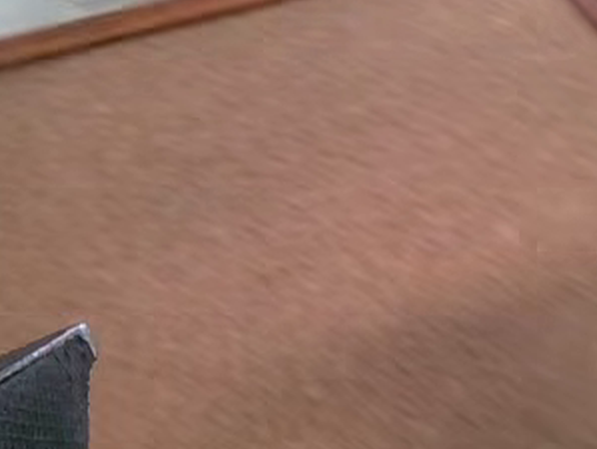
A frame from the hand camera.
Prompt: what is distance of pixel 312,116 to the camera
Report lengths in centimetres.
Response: 30.1cm

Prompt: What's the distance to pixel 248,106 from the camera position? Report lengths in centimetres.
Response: 30.5cm

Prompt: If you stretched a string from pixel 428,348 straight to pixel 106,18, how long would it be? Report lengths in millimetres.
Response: 193mm

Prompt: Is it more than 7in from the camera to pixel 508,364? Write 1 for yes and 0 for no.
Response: 1

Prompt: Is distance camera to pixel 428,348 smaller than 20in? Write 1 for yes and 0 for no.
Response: 1

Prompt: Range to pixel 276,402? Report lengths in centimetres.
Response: 22.7cm

